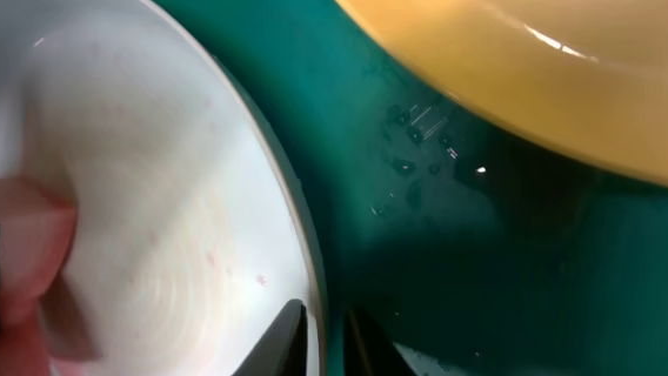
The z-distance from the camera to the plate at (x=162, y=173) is 11.7 cm.
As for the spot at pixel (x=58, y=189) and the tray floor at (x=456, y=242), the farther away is the spot at pixel (x=58, y=189).
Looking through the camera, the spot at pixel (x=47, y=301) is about 14.6 cm away.
